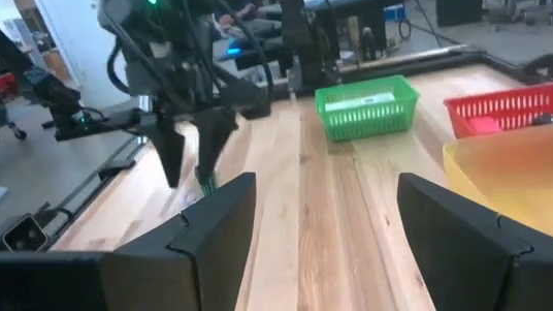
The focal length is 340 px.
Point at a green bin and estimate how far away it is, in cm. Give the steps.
Position in the image: (364, 109)
Endpoints: (320, 116), (416, 100)
Apparent span = √((416 − 320)² + (116 − 100)²) = 97 px
True span ≈ 14.2 cm
Distance = focal length × true span ÷ apparent span = 340 × 14.2 ÷ 97 = 49.8 cm
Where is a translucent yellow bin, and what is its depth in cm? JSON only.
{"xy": [539, 172], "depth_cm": 34.0}
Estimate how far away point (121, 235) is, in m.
0.416
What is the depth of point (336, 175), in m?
0.443
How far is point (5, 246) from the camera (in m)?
0.369
